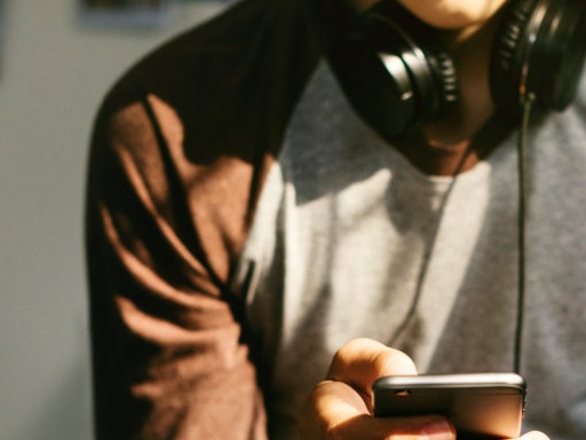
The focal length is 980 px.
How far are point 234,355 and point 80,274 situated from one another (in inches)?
33.3

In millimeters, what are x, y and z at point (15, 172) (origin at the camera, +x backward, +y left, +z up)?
(-1580, 434, 74)

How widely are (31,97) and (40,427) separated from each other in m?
0.54

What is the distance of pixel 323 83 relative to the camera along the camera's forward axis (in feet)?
2.61

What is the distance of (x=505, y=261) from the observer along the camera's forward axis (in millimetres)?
782

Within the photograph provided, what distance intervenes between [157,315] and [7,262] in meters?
0.90

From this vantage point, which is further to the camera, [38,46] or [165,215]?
[38,46]

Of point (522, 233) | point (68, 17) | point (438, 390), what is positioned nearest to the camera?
point (438, 390)

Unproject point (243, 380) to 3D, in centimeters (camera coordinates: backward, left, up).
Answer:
(-80, 4, -13)

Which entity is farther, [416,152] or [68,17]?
[68,17]

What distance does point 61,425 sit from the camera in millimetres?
1637

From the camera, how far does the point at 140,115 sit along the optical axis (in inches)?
30.9

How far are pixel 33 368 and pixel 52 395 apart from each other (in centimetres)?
5

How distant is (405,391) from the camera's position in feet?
1.59

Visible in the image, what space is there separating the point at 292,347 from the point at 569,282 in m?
0.24

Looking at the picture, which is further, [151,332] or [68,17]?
[68,17]

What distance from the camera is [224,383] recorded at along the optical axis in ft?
2.57

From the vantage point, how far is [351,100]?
76 cm

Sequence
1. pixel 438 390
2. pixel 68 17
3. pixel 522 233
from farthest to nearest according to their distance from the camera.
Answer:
1. pixel 68 17
2. pixel 522 233
3. pixel 438 390

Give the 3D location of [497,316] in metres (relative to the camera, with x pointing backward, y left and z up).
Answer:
(-0.79, -0.17, -0.08)

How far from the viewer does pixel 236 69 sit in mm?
809

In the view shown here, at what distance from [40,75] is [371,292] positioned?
0.92m

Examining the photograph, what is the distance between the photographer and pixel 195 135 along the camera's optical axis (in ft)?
2.58
